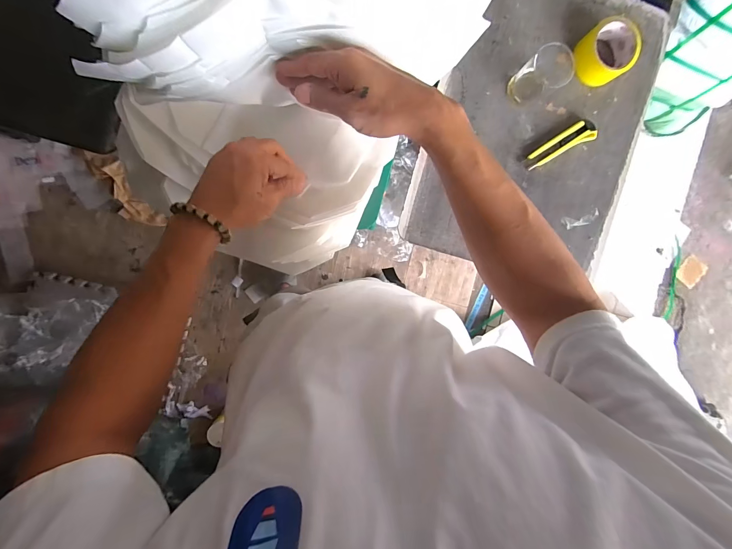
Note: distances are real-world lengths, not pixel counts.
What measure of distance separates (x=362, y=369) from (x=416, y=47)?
0.42 meters

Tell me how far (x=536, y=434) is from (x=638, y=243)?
1.73 meters

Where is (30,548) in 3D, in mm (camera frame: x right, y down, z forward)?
(-206, 168, 197)

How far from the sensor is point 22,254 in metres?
1.18

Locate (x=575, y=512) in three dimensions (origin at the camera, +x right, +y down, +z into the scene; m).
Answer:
(0.110, 0.125, 0.169)

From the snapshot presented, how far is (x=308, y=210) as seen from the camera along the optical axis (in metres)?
0.46

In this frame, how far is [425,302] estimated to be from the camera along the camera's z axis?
0.45m

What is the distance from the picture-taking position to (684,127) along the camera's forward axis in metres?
1.34

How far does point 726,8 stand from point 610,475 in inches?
58.25

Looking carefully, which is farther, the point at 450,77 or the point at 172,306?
the point at 450,77

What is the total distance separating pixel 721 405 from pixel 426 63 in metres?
2.35

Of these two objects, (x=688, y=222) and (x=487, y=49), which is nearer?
(x=487, y=49)

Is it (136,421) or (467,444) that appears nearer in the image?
(467,444)

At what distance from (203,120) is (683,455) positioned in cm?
56.9

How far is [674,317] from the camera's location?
166.6 centimetres

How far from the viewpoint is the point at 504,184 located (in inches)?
11.64

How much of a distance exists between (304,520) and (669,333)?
6.203 ft

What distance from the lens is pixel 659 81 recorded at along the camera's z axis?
3.897 feet

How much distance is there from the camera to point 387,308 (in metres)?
0.39

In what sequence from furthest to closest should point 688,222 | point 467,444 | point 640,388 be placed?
1. point 688,222
2. point 640,388
3. point 467,444

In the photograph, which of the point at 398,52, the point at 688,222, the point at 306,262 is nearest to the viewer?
the point at 398,52

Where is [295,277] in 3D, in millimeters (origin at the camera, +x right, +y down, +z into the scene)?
(-280, 12, 1282)

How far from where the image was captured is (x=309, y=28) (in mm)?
284
